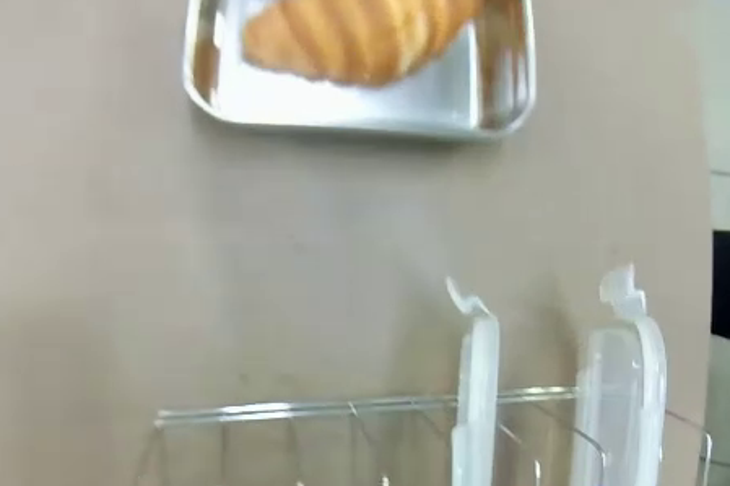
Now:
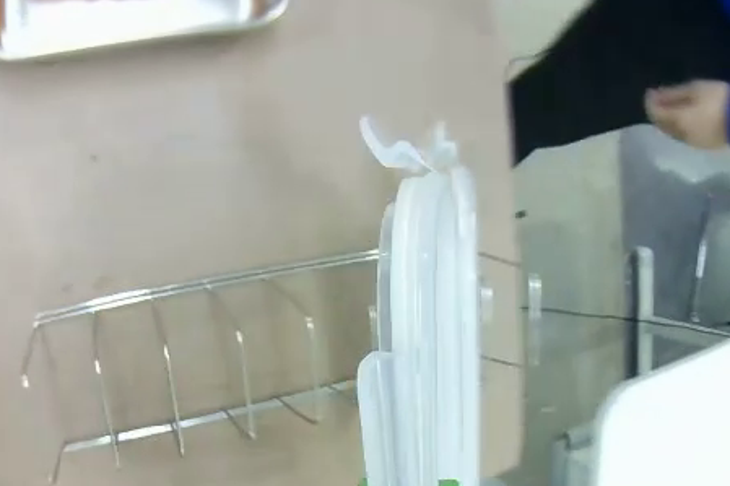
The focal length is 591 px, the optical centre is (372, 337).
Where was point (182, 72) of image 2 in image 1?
[402, 173]
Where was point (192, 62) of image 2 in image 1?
[413, 164]
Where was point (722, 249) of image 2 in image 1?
out of view
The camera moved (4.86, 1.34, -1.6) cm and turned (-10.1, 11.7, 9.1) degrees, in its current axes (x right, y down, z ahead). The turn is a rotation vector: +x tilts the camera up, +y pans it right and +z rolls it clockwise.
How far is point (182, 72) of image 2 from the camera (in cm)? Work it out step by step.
Same point in image 1: (402, 173)
Lens distortion: too large to triangulate
Depth by eye ≈ 32.9 cm
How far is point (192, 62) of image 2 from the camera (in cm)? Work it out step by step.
Same point in image 1: (413, 164)
Lens distortion: too large to triangulate
Depth by eye ≈ 33.1 cm
